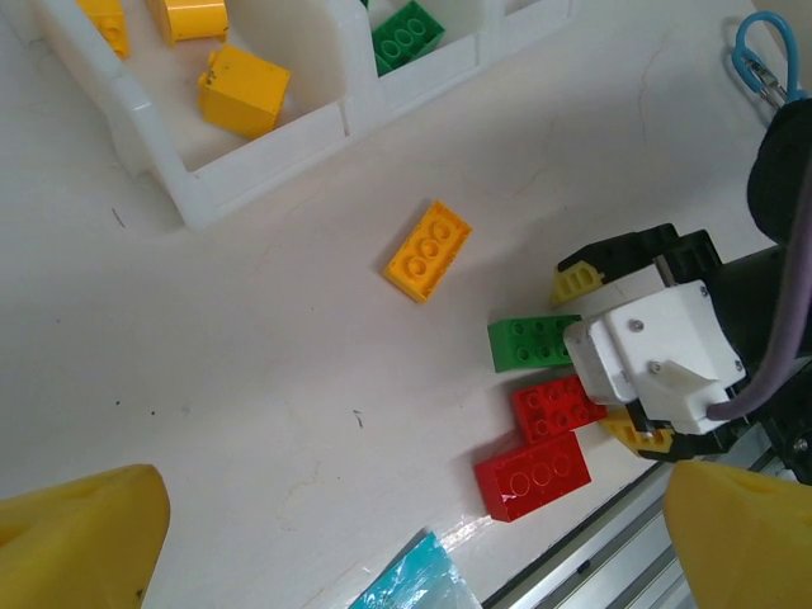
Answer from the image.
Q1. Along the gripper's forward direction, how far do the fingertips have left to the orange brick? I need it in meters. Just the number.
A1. 0.230

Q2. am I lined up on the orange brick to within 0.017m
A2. No

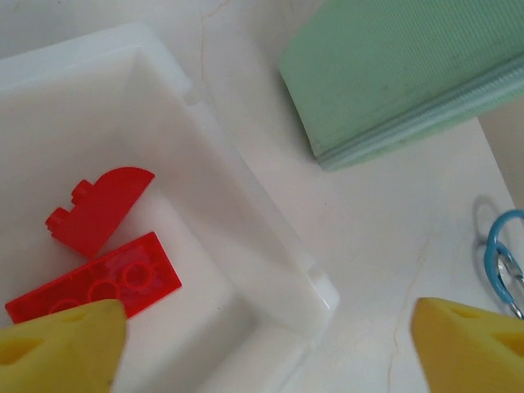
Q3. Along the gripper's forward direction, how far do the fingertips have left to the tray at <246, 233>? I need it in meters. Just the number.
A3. 0.064

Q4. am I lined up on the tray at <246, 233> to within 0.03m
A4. Yes

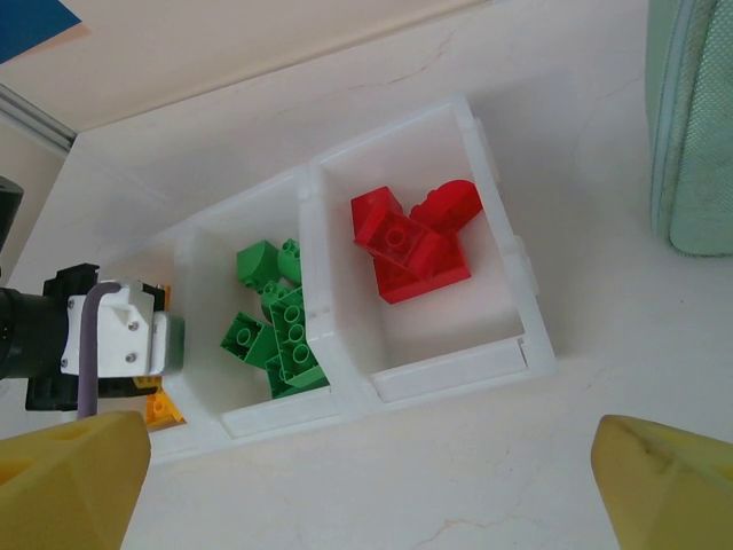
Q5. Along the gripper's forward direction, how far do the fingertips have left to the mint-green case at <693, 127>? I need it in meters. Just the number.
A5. 0.103

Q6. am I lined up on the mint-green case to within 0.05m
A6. No

